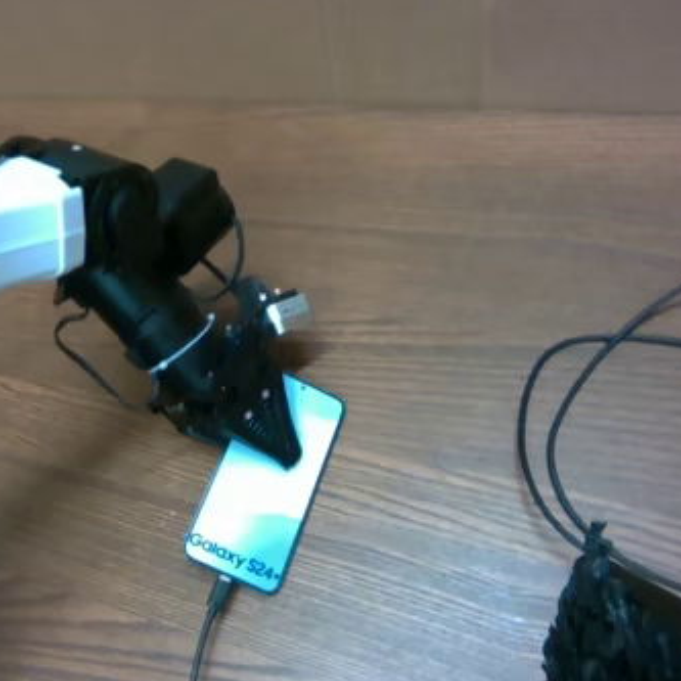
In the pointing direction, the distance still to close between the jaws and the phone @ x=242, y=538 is 31.5 cm.
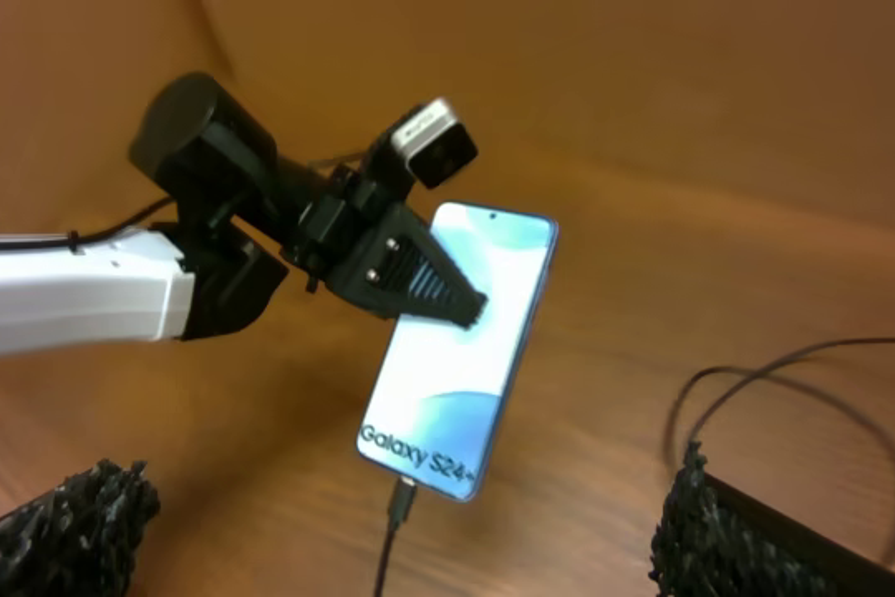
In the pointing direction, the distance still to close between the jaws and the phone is 17.1 cm.
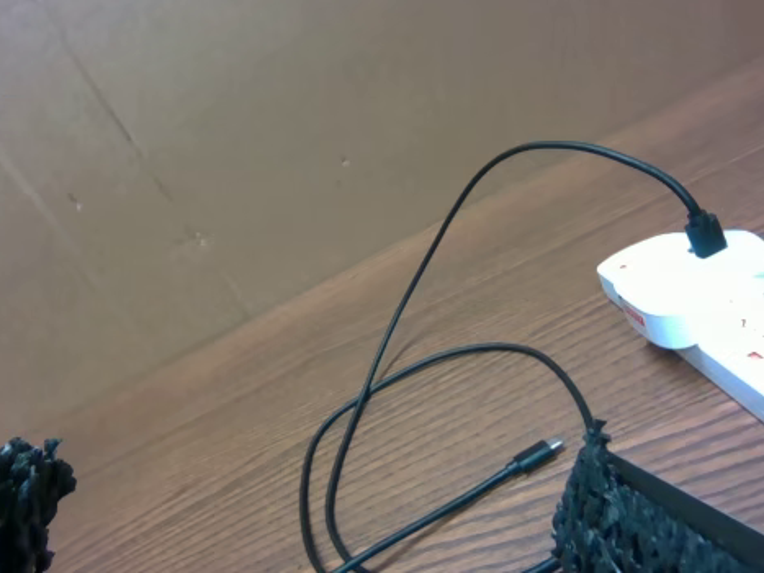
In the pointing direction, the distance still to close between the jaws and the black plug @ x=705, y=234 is 18.3 cm.
